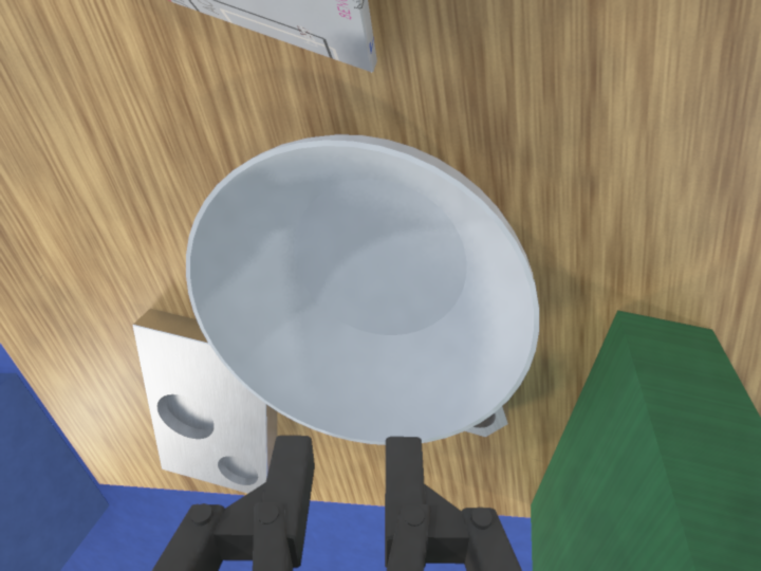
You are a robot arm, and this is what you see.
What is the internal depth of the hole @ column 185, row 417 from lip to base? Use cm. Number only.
0.8
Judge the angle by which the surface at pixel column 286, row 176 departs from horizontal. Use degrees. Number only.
50
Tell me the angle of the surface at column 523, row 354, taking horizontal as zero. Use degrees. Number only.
81
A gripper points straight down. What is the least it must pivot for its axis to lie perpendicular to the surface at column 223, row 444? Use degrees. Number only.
0
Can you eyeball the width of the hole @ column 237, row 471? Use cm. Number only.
2.7
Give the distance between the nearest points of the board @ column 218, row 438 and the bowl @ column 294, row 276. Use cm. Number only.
1.8
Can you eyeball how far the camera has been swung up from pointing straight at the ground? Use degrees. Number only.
34
